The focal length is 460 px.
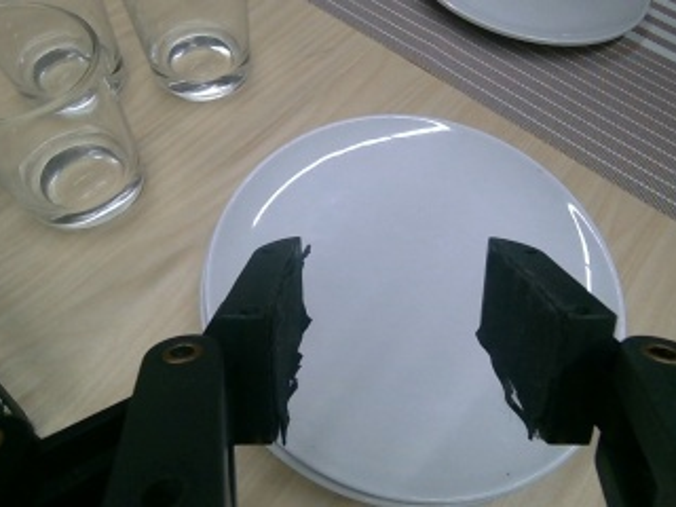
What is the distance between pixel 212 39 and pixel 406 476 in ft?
0.82

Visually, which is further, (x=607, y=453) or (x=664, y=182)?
(x=664, y=182)

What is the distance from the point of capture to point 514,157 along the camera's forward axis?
0.26 m

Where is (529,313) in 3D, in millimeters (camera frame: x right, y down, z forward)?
(35, 11, 83)

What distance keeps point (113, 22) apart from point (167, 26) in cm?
11.3

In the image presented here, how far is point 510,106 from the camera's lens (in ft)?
1.03

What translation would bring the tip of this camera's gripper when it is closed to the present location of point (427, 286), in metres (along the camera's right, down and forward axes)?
(0.033, 0.011, 0.127)

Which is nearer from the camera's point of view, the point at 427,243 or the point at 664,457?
the point at 664,457

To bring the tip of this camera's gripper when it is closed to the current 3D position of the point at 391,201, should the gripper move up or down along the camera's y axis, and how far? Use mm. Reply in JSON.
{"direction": "up", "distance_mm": 36}

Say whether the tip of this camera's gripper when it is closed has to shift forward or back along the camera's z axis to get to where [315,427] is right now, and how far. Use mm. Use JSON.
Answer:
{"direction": "forward", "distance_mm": 80}

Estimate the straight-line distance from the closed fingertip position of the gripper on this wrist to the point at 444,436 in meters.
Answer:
0.12

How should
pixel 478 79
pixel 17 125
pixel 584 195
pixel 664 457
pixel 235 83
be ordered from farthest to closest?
1. pixel 478 79
2. pixel 235 83
3. pixel 584 195
4. pixel 17 125
5. pixel 664 457

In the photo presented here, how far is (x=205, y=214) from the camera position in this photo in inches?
10.17

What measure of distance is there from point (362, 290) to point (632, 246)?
0.17 meters

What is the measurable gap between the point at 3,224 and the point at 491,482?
0.27 metres

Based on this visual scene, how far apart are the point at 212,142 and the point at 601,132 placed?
25.9 cm

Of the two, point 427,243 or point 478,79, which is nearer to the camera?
point 427,243

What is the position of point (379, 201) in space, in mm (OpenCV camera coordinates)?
(24, -29, 261)

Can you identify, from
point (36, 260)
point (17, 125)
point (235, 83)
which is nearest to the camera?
point (17, 125)

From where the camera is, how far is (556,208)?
0.25 meters

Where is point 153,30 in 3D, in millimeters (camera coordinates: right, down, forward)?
(-102, -123, 254)

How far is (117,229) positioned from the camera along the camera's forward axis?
0.823 feet

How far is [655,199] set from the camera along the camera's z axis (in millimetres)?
281

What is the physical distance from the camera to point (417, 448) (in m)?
0.19

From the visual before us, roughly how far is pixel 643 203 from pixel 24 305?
35.4 centimetres

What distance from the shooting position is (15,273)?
0.23 m

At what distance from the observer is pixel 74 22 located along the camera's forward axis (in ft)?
0.67
